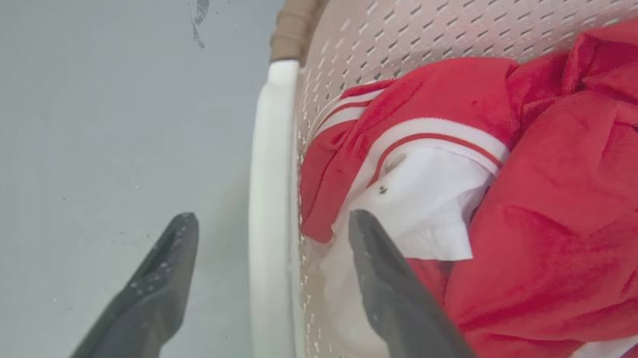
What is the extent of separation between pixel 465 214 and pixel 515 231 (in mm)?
27

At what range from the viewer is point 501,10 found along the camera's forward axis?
21.1cm

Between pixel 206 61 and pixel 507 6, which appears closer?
pixel 507 6

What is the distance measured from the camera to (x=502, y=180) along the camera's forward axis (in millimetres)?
222

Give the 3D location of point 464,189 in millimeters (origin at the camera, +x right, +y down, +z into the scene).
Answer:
(83, 6, 227)

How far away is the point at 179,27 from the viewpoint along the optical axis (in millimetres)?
294

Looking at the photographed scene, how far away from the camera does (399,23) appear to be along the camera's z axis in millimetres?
204

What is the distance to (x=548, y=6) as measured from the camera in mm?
211

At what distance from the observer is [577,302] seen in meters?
0.209

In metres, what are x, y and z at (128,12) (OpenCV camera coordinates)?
(-0.149, -0.131, 0.291)

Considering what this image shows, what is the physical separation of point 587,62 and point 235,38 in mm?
231

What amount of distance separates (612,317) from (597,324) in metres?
0.010

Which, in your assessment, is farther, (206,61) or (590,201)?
(206,61)

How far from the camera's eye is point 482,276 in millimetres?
225

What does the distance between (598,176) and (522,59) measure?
93 mm

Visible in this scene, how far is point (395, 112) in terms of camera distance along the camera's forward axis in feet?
0.794

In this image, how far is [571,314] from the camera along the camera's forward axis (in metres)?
0.210

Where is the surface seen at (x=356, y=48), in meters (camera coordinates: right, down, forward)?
(0.020, -0.069, 0.209)

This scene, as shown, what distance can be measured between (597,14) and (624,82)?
0.130 ft
